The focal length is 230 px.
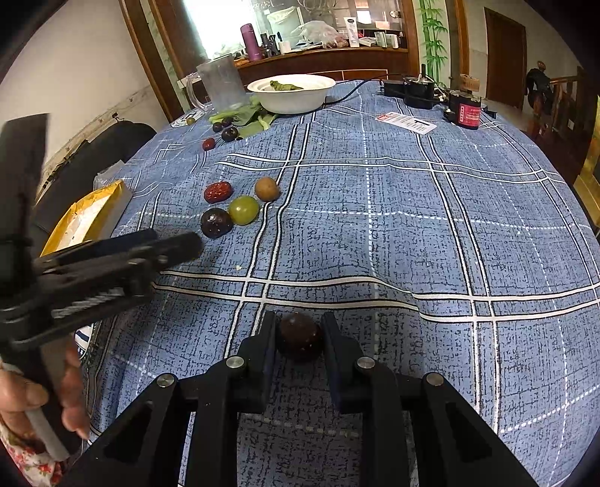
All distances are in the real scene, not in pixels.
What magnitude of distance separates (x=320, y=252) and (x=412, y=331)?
8.0 cm

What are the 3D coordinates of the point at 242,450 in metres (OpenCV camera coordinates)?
(-0.030, 0.105, 0.090)

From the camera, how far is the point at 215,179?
0.235 m

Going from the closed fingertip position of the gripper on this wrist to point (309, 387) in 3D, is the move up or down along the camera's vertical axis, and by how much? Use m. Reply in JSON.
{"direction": "down", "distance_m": 0.032}

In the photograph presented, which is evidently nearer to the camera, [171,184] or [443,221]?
[443,221]

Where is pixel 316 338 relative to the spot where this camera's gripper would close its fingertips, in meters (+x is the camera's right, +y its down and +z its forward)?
(0.009, 0.002, -0.022)

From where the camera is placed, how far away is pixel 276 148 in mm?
252

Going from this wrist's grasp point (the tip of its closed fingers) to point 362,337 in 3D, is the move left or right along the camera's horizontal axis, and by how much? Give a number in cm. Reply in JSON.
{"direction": "right", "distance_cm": 3.4}

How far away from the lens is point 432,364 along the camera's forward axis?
9.8 centimetres

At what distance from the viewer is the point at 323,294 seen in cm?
13.9

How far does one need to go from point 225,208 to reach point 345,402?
19.6 cm

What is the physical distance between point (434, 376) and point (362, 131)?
29.1 centimetres

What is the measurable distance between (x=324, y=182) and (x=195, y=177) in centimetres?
14.5

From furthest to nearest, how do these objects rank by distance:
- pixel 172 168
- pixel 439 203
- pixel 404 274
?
pixel 172 168 > pixel 439 203 > pixel 404 274

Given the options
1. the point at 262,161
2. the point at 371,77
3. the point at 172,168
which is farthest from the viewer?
the point at 371,77

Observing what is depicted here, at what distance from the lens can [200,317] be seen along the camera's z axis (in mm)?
149

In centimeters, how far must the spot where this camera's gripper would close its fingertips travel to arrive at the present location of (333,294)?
2.7

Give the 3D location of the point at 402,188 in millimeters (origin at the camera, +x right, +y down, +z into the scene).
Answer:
(95, -63, 184)

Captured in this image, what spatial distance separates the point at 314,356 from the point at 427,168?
210 mm

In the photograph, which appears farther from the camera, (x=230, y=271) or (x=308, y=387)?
(x=230, y=271)

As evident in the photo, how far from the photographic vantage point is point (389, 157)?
8.50 inches

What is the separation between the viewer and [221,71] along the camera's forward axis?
337 millimetres

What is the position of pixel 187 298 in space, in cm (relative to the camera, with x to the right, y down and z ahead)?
(-8.4, 3.0, 16.1)

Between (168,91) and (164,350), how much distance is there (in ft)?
5.591

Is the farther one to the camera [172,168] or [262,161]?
[172,168]

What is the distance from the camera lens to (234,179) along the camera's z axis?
24.0 cm

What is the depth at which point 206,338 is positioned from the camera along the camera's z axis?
0.453 ft
